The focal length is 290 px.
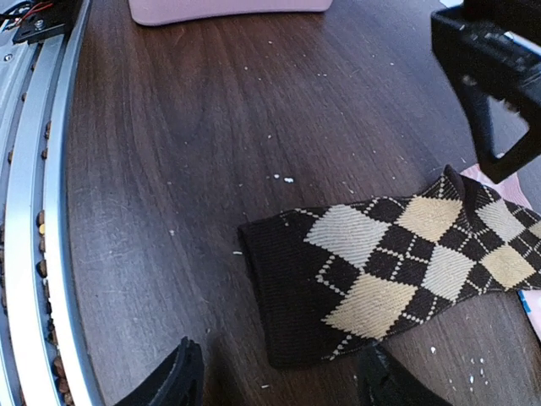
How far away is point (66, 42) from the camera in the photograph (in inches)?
7.47

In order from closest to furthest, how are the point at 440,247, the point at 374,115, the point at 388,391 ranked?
the point at 388,391 → the point at 440,247 → the point at 374,115

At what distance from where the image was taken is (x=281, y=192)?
15.7 centimetres

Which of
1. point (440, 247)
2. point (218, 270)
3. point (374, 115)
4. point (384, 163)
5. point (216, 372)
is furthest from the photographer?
point (374, 115)

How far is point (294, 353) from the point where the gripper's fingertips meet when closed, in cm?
3.2

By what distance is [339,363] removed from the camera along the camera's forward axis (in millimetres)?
120

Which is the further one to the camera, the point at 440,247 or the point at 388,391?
the point at 440,247

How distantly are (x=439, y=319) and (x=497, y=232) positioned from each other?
0.084 meters

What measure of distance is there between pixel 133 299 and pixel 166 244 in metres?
0.031

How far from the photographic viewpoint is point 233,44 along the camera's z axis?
0.216 metres

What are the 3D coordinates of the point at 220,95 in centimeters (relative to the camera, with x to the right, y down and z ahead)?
(-3.7, -7.2, 18.3)

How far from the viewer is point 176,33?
0.212 meters

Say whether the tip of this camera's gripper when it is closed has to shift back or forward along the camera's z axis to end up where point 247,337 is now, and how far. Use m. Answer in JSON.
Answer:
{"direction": "forward", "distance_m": 0.027}

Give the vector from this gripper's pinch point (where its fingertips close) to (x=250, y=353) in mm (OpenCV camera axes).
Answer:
(-12, 14, 24)

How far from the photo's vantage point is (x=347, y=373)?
0.118m

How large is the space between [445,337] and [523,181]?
0.691 ft

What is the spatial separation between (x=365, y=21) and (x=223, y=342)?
362mm

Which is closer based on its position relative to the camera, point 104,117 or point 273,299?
point 273,299

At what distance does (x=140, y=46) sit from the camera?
0.198 meters

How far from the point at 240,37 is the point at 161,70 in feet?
0.264

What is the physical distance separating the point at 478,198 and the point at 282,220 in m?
0.146

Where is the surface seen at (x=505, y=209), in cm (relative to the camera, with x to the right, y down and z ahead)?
(17.8, 0.6, 17.2)

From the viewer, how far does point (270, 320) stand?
12.3 centimetres

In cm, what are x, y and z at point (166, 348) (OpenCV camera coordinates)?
(-4.8, 6.5, 10.9)

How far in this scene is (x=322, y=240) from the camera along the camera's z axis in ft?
0.468

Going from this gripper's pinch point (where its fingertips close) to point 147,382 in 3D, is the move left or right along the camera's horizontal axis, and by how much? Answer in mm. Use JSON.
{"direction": "left", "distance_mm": 36}

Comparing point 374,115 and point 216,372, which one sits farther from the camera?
point 374,115
